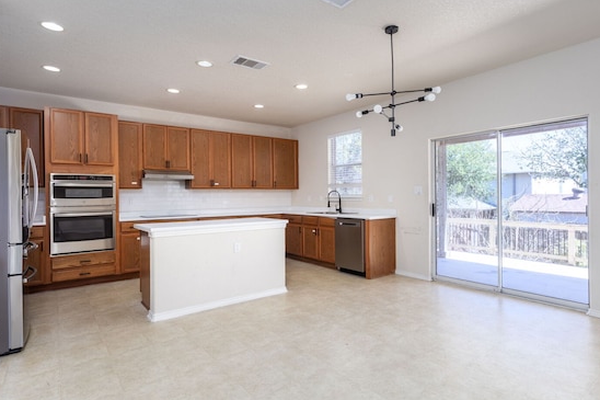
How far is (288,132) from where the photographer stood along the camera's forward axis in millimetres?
7548

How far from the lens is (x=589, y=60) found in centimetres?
322

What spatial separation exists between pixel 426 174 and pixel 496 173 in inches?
35.7

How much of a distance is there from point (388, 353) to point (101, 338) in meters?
2.39

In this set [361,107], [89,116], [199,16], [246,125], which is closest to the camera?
[199,16]

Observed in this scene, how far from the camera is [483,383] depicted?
7.02 ft

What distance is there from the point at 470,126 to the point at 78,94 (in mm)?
5394

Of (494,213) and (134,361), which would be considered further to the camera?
(494,213)

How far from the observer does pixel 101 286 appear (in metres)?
4.83

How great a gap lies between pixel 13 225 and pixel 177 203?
134 inches

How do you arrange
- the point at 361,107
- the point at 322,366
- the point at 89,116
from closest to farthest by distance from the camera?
the point at 322,366 → the point at 89,116 → the point at 361,107

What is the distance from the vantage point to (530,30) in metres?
2.97

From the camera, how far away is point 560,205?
11.7ft

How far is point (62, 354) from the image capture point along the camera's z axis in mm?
2744

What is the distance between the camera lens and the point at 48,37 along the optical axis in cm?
326

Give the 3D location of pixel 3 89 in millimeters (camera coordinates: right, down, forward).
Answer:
(-3916, -1468, 4792)

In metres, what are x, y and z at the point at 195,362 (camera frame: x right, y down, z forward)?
(-0.75, 1.17, 2.55)

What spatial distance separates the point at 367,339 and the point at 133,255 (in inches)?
148

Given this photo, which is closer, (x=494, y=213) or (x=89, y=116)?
(x=494, y=213)

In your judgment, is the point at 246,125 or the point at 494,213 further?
the point at 246,125

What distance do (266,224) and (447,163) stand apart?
2.57m

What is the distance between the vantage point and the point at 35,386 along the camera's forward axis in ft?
7.54

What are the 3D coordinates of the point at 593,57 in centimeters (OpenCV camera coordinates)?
(285, -138, 319)
